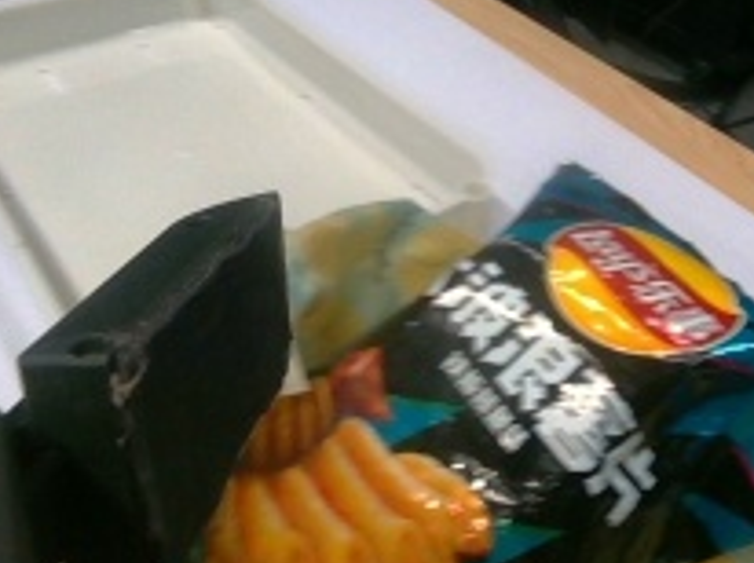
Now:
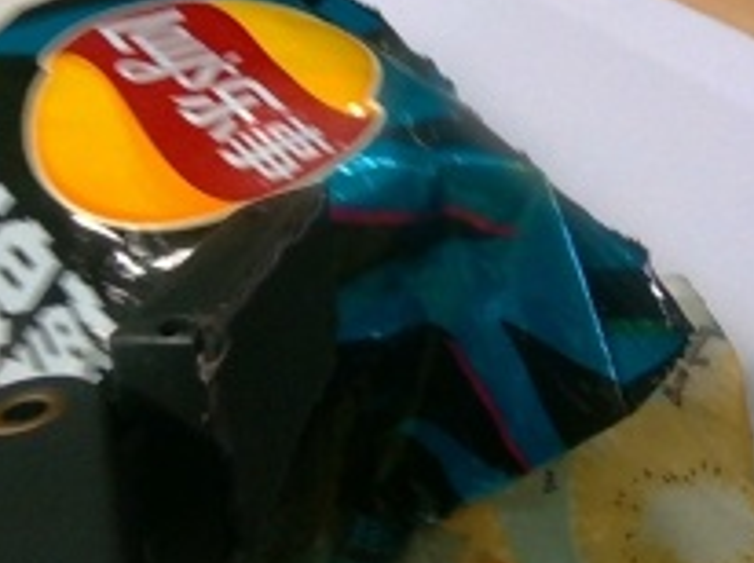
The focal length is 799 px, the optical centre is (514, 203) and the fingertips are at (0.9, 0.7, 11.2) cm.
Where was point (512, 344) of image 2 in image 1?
out of view
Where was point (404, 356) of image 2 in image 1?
[709, 451]
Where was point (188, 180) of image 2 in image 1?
[649, 332]
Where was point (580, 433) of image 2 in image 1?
out of view
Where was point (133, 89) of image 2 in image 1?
[605, 275]
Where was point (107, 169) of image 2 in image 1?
[601, 316]
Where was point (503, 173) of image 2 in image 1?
out of view
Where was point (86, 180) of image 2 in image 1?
[589, 319]
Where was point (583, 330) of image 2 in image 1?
out of view
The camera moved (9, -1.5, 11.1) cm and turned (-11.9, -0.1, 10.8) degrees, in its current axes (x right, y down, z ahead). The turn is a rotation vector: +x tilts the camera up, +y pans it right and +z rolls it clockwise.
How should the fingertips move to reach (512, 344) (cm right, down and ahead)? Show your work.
Match in image 1: out of view, so can't triangulate
Depth ~ 13.2 cm
Right of the camera = (x - centre x) * depth / focal length = (512 - 514) * 13.2 / 799 = 0.0 cm
Down from the camera = (y - centre y) * depth / focal length = (344 - 203) * 13.2 / 799 = 2.3 cm
From the fingertips = (right, down, depth) - fingertips = (0.0, 2.3, 13.2) - (0.9, 0.7, 11.2) = (-0.9, 1.6, 2.0) cm
Is that point where the fingertips would close? no
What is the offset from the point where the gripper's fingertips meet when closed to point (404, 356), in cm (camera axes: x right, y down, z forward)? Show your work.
Match in image 1: (709, 451)
Lens distortion: small
Without the rotation = (709, 451) rotated by (11.9, 0.1, -10.8) degrees = (730, 240)
Disparity in x = 730 - 404 = 326 px
Pixels from centre = 730 - 514 = 216 px
Depth = (focal length * move right - pixels from centre * move ahead) / disparity = (799 * 9 - 216 * 11.1) / 326 = (7191 - 2397.6) / 326 = 4793.4 / 326 = 14.7 cm
Right of the camera = (x - centre x) * depth / focal length = (404 - 514) * 14.7 / 799 = -2.0 cm
Down from the camera = (y - centre y) * depth / focal length = (356 - 203) * 14.7 / 799 = 2.8 cm
From the fingertips = (right, down, depth) - fingertips = (-2.0, 2.8, 14.7) - (0.9, 0.7, 11.2) = (-2.9, 2.1, 3.5) cm
Is that point where the fingertips would close? no
